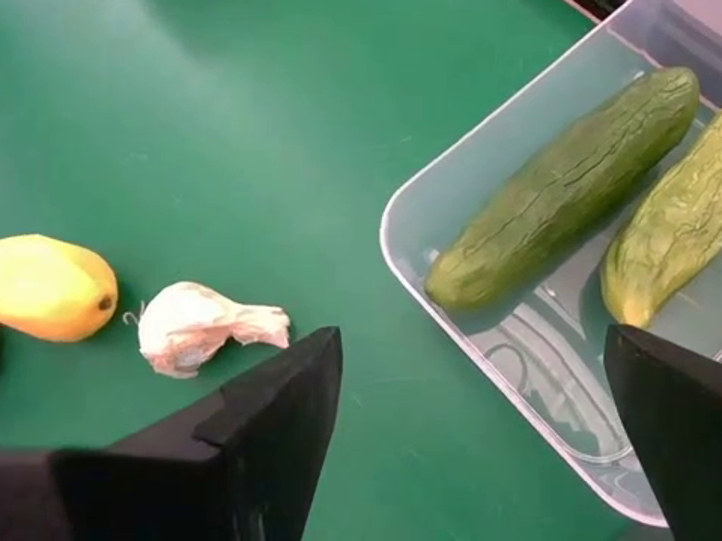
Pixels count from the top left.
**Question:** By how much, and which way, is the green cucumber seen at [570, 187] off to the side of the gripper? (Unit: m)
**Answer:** Right: 0.054 m

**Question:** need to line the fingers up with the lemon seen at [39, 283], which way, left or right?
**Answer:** Left

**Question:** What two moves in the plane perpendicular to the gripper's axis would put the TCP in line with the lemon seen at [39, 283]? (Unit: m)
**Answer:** Left: 0.191 m and down: 0.031 m

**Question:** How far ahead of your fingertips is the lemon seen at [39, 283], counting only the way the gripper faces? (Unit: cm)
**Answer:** Roughly 11.5 cm

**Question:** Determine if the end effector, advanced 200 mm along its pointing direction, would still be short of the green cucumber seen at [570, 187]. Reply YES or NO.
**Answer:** NO

